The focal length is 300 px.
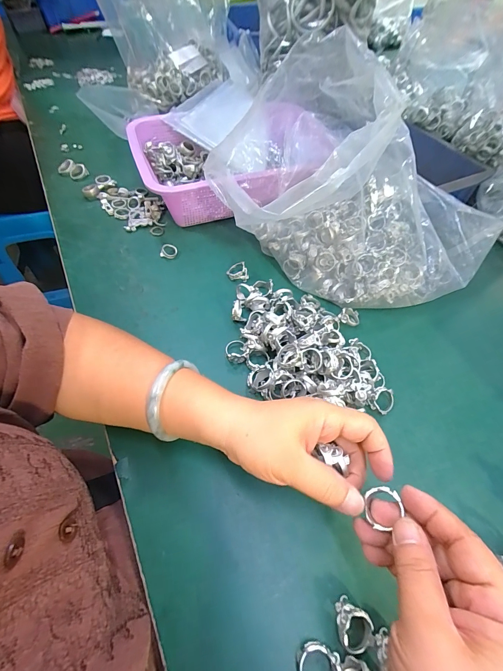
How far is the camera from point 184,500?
26.0 centimetres

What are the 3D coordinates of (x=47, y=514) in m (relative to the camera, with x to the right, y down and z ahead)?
(-0.119, 0.105, 0.176)

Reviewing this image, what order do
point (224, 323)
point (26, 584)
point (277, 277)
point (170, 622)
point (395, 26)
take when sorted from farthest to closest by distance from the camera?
point (395, 26)
point (277, 277)
point (224, 323)
point (170, 622)
point (26, 584)

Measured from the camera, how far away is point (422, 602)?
0.482 feet

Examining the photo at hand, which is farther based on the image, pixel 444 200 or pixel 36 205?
pixel 36 205

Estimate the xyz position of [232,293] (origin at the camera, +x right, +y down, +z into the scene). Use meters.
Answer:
(-0.024, -0.054, 0.387)

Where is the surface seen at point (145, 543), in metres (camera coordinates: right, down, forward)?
(-0.084, 0.166, 0.241)

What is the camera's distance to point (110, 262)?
0.414 m

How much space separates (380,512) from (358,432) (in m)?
0.051

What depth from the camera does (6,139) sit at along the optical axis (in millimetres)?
754

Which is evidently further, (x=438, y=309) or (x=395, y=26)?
(x=395, y=26)

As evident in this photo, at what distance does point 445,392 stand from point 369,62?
1.126 feet

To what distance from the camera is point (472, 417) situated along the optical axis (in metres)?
0.306

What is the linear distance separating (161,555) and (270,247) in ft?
1.158

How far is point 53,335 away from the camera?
0.239 metres

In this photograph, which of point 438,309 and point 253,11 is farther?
point 253,11

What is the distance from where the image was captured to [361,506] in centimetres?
19.3

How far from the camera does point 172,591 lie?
22.6 cm

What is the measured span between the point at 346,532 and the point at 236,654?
11.3cm

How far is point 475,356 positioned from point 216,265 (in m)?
0.337

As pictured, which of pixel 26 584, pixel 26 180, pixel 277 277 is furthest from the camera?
pixel 26 180

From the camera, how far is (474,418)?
30.5cm

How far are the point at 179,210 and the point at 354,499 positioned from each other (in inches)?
15.35
